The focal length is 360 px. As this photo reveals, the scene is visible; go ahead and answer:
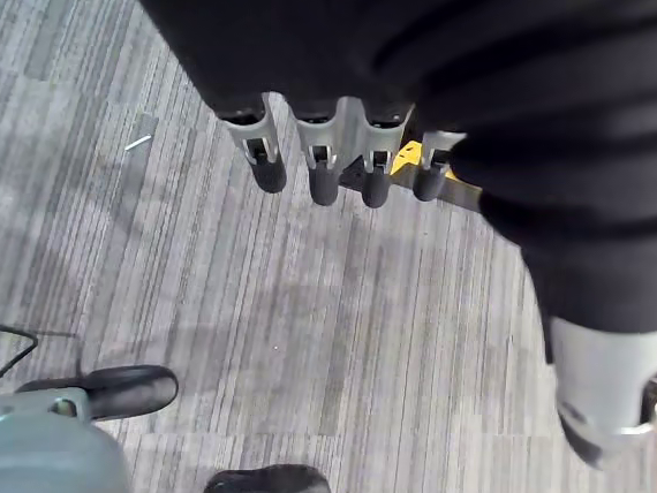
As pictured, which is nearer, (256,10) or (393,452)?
(256,10)

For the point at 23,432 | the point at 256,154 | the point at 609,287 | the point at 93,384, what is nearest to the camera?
the point at 609,287

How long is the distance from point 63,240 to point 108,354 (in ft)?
0.56

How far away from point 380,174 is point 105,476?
0.30 metres

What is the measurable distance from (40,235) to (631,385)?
2.091ft

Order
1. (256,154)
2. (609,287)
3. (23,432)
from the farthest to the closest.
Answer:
1. (23,432)
2. (256,154)
3. (609,287)

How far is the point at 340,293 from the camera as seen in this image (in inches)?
25.06

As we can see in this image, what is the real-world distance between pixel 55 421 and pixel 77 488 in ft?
0.21

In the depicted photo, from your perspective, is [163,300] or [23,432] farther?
[163,300]

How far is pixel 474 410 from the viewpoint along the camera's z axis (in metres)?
0.72

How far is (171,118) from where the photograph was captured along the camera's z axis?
582mm

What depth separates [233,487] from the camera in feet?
1.74

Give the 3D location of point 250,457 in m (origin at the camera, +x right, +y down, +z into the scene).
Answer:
(-0.123, 0.338, 0.565)

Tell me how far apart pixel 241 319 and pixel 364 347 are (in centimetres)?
22.4

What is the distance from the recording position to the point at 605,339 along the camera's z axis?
0.07 m

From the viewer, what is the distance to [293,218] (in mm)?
619

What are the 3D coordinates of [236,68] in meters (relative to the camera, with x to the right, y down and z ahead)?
(-0.020, -0.039, 0.085)

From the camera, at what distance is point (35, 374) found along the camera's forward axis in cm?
49.9

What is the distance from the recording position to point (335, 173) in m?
0.17

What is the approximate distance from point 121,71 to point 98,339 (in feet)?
1.28

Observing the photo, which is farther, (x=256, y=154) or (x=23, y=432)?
(x=23, y=432)

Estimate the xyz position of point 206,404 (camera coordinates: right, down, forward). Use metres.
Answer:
(-0.186, 0.244, 0.555)

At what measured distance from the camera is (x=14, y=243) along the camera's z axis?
0.51m
